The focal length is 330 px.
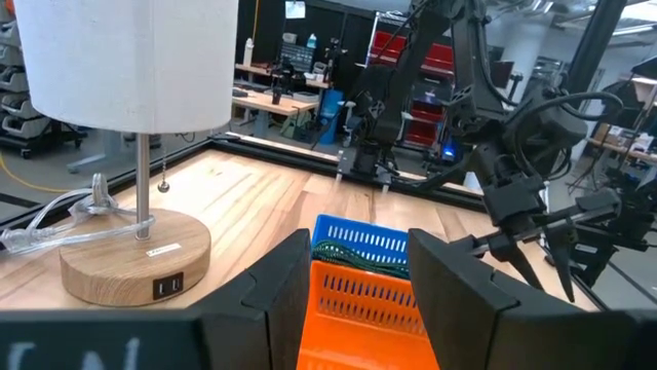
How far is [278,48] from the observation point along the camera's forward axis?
14.624 feet

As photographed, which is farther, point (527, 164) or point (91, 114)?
point (527, 164)

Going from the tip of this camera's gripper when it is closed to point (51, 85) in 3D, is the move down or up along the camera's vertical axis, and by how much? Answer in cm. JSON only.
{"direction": "up", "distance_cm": 9.3}

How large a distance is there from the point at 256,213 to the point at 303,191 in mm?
145

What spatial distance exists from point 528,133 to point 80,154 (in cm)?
340.2

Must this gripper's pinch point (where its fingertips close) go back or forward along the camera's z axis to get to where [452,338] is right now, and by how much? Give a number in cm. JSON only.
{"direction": "back", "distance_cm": 3.3}

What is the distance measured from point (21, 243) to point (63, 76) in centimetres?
20.9

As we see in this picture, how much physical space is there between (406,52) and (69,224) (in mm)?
584

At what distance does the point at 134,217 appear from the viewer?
1.211ft

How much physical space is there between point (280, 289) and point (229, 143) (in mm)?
786

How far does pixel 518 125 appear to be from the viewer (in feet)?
1.296

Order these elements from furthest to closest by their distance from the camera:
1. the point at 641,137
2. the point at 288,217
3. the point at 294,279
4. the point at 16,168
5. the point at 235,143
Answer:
the point at 641,137 > the point at 16,168 > the point at 235,143 > the point at 288,217 > the point at 294,279

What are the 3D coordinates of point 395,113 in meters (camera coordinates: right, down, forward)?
(0.134, -0.155, 0.691)

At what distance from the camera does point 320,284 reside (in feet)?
1.104

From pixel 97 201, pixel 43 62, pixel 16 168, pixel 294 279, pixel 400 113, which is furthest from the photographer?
pixel 16 168

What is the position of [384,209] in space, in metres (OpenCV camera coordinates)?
(0.105, 0.041, 0.660)

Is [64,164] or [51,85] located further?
[64,164]

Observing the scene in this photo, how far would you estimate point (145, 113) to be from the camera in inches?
9.63

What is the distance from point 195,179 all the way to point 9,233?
290 mm

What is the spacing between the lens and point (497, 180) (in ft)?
1.335

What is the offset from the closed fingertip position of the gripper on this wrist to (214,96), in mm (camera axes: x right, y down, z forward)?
(-111, -99, 176)

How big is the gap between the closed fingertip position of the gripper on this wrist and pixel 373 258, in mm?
351

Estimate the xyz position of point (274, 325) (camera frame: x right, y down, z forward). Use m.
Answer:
(-0.011, 0.026, 0.063)

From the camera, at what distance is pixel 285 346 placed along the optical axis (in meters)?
0.072

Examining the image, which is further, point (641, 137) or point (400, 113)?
point (641, 137)

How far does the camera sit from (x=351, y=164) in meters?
0.798

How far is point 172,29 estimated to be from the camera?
0.233 metres
